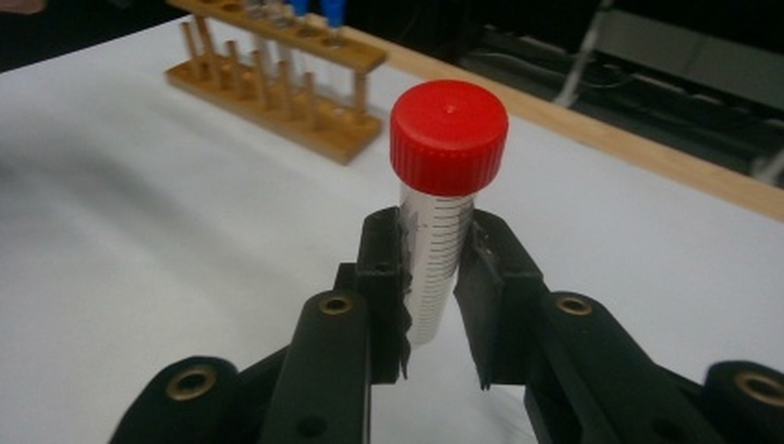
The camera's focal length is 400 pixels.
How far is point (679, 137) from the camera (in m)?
1.585
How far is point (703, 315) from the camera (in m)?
0.290
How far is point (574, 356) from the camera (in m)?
0.058
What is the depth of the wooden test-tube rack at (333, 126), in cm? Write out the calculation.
Actual size ≈ 9.3 cm
Edges: (255, 120), (288, 26)
Size in the image = √((288 − 255)² + (120 − 26)²) = 100 px
Depth = focal length × actual size ÷ size in the image = 400 × 9.3 ÷ 100 = 37.2 cm
